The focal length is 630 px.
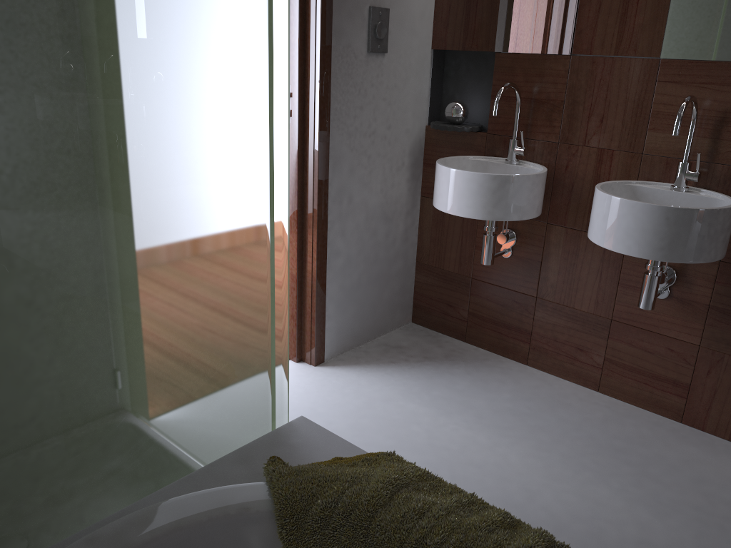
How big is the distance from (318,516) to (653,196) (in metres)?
1.65

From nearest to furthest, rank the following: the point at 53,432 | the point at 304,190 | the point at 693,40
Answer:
the point at 53,432
the point at 693,40
the point at 304,190

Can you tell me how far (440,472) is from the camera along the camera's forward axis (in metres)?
2.01

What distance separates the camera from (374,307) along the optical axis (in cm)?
286

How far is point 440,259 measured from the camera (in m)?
2.92

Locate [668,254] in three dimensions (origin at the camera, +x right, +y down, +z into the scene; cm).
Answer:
(89, -6, 187)

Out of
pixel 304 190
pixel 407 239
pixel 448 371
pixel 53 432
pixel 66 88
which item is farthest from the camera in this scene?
pixel 407 239

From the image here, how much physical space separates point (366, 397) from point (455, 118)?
1.20 meters

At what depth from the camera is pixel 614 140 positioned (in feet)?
7.47

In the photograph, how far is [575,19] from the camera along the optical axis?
227 cm

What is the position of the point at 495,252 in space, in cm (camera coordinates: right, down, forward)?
(52, -8, 255)

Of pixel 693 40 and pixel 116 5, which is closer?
pixel 116 5

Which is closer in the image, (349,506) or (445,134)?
(349,506)

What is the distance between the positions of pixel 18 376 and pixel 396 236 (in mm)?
2032

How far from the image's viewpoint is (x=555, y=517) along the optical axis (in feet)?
6.02

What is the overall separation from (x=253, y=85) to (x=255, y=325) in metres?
0.47

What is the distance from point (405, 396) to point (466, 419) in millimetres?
264

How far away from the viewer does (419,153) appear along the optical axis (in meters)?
2.82

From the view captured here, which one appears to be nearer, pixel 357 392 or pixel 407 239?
pixel 357 392

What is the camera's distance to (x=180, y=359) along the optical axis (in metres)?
1.18

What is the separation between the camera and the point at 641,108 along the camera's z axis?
2194 mm

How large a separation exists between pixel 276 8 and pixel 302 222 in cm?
137

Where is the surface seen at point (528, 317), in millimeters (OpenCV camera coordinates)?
(690, 186, 2676)
